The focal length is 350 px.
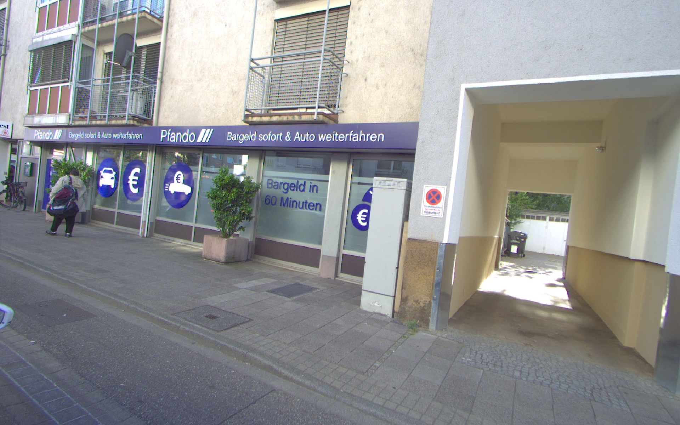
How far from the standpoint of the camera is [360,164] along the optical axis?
23.7 ft

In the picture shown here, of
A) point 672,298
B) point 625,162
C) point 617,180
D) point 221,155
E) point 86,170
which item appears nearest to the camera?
point 672,298

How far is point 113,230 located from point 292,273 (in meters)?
6.79

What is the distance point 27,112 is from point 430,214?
48.0 ft

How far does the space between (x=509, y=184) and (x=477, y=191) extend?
27.2 feet

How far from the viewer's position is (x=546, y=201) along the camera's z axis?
31.8 meters

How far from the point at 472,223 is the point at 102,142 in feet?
33.5

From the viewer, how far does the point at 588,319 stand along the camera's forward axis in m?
6.34

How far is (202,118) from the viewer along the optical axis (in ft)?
29.0

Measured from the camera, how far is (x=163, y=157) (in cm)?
969

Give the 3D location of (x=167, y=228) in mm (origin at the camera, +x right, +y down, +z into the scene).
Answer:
(-4713, 179, 9461)

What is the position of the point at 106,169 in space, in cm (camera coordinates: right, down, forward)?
(-737, -158, 1093)

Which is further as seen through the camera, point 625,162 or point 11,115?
point 11,115

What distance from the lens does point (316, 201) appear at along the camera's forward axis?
7206 mm

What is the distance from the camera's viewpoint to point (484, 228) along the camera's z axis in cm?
806

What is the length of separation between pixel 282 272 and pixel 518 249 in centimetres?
1639

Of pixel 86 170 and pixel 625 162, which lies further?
pixel 86 170

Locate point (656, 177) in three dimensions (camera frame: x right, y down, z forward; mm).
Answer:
(4256, -572, 4716)

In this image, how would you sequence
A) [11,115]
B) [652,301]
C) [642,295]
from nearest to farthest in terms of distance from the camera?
[652,301] → [642,295] → [11,115]

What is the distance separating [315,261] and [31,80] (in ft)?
41.3

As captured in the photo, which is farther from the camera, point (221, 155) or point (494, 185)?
point (221, 155)

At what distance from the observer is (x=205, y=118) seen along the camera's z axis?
28.8 feet

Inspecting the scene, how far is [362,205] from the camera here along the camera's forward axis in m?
6.75
